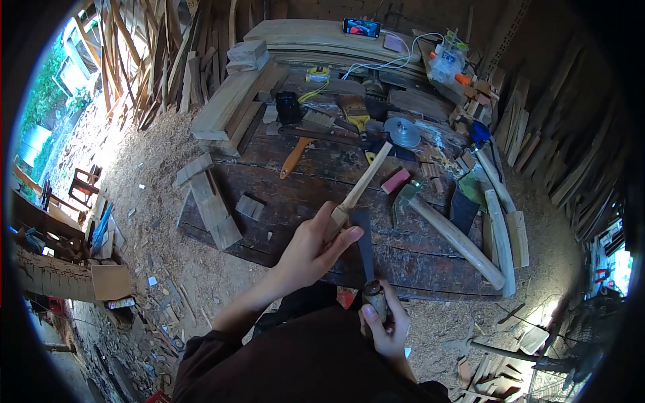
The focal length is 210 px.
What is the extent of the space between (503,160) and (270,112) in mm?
2296

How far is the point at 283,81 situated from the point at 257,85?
102mm

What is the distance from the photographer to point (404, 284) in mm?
345

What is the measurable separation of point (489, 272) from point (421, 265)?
15.7 centimetres

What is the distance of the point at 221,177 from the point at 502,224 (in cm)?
64.0

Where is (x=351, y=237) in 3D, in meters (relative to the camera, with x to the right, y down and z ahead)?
(0.030, 0.037, 0.234)

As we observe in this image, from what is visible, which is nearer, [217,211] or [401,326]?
[401,326]

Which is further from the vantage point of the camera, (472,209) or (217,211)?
(472,209)

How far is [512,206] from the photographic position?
1.270 feet

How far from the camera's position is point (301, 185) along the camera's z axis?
0.40m

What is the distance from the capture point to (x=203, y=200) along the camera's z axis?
1.086ft

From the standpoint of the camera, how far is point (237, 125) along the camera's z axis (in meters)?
0.40

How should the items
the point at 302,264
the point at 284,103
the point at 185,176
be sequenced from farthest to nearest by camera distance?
the point at 284,103, the point at 185,176, the point at 302,264

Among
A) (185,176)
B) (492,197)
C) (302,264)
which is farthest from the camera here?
(492,197)

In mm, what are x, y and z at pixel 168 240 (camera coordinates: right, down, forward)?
(-1139, 257, 1153)

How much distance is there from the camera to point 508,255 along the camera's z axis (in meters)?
0.32

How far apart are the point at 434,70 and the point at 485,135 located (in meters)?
0.31

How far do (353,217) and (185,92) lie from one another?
2.13 meters

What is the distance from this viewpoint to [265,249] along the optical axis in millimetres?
358

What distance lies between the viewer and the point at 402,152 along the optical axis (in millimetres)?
421

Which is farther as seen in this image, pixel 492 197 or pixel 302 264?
pixel 492 197

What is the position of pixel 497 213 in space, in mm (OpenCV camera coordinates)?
(396, 20, 351)

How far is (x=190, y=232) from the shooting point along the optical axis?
0.35 meters
